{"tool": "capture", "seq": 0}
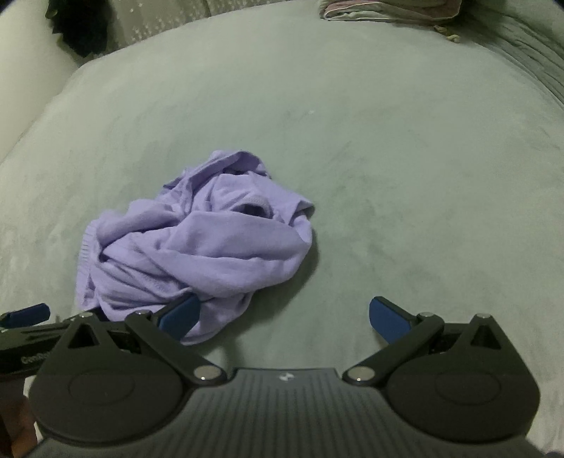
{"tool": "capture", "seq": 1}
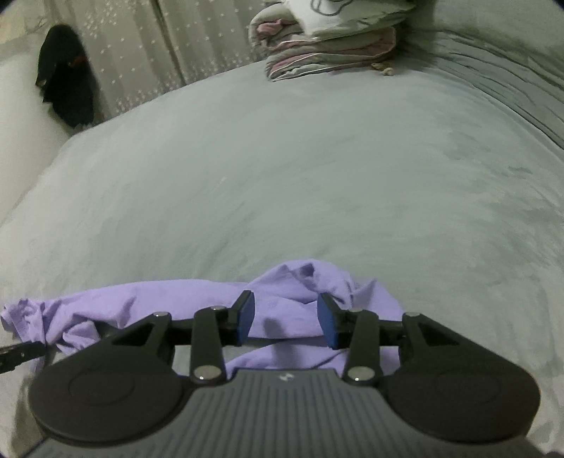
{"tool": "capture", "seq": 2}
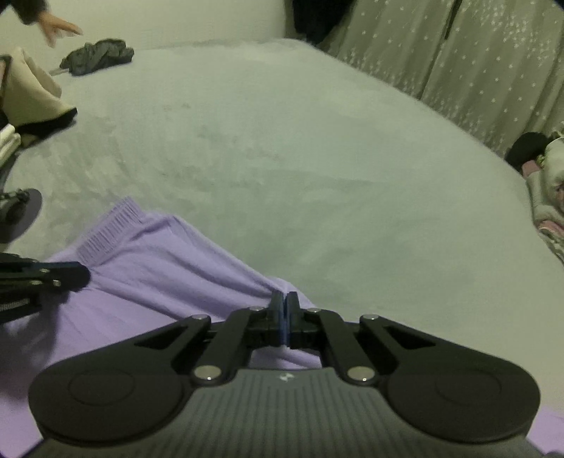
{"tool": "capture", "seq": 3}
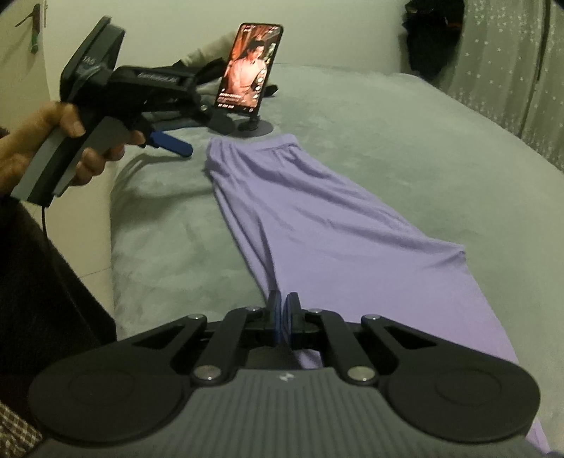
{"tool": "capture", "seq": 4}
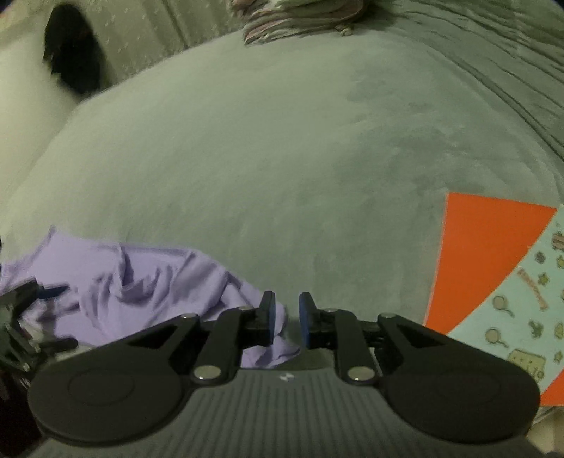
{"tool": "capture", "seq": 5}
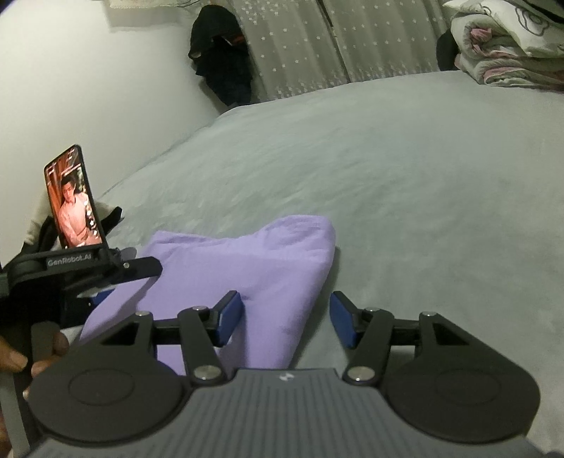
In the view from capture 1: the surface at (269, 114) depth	50.6 cm.
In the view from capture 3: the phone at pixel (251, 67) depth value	33.3 cm.
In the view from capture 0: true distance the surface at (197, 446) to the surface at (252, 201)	13.8 cm.
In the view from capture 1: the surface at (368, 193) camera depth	26.8 cm.
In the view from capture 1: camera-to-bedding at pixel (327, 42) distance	64.9 cm.
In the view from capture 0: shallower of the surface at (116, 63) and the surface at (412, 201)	The surface at (412, 201).
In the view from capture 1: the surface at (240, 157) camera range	39.1 cm.
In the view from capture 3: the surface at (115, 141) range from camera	19.7 cm.
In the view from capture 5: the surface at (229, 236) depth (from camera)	26.7 cm.
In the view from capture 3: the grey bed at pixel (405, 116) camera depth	56.7 cm.
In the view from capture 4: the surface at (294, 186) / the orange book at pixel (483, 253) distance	17.9 cm.
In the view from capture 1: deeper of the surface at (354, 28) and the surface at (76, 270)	The surface at (354, 28).
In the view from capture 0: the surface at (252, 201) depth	15.9 cm.
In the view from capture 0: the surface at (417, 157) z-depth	22.0 cm.
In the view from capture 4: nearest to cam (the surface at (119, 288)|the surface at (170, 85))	The surface at (119, 288).
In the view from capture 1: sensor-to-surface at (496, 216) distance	20.2 cm.
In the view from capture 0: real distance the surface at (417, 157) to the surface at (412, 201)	5.7 cm.
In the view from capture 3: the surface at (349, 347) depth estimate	6.7 cm.
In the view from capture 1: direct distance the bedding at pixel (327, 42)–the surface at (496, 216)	73.2 cm.
